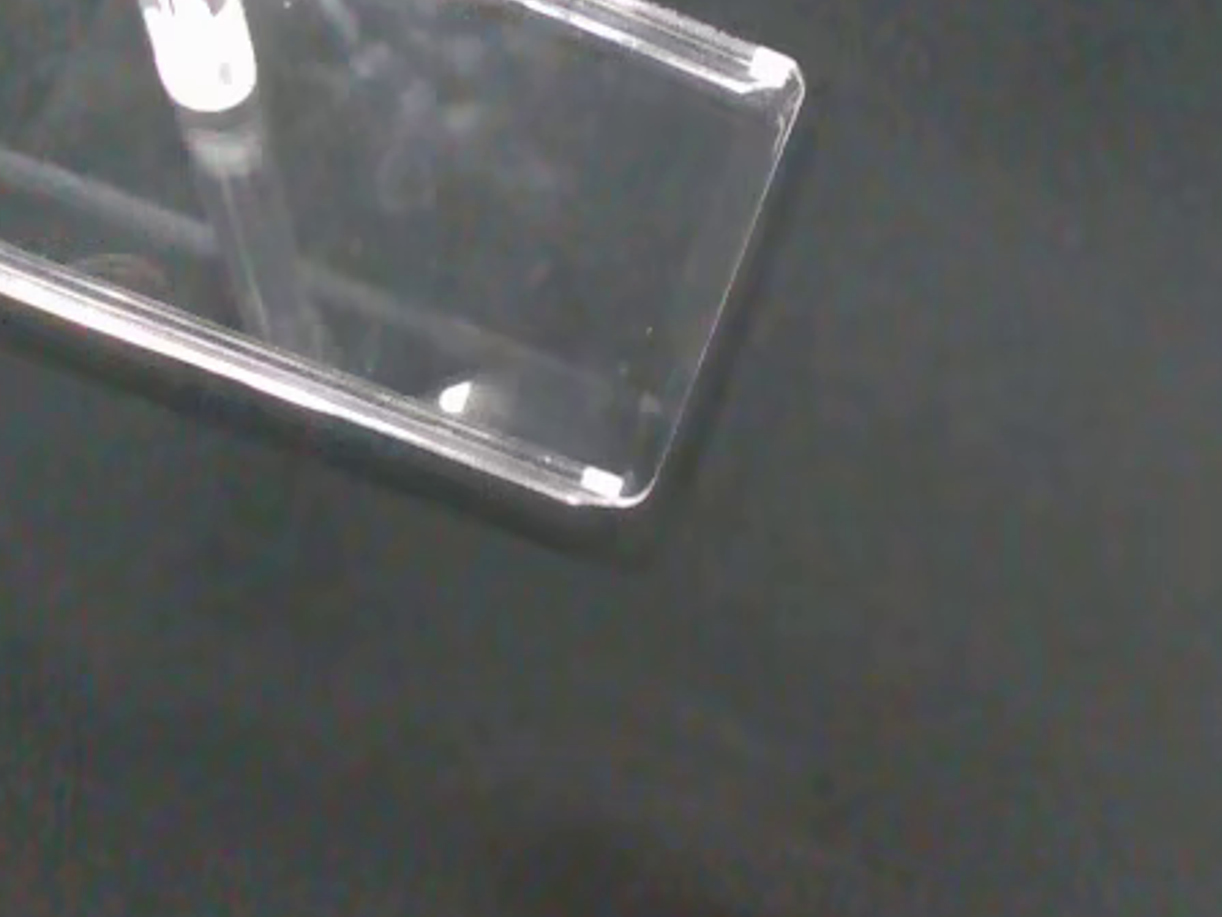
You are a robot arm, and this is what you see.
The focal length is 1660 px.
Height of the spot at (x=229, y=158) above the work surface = 0 mm
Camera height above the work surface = 283 mm
